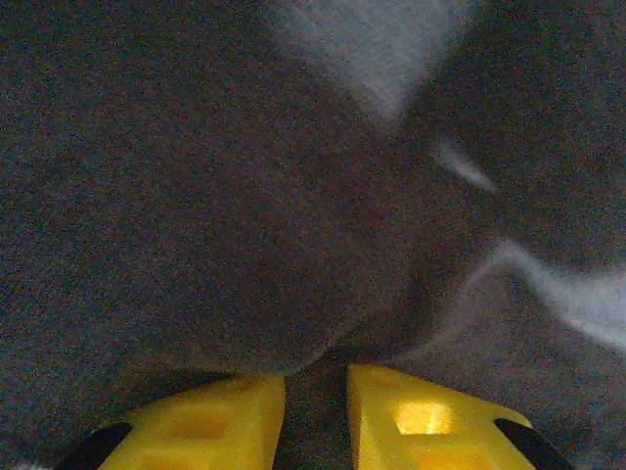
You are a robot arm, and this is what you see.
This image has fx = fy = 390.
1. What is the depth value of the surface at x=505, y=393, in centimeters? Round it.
9 centimeters from the camera.
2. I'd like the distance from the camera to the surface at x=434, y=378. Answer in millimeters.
Around 90 millimeters.
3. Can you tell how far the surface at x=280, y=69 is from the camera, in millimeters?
About 65 millimeters.
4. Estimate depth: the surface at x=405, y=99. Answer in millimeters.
73 millimeters from the camera.
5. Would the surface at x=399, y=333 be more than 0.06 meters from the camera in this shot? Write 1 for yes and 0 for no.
1
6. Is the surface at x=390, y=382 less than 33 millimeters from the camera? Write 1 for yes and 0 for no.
0
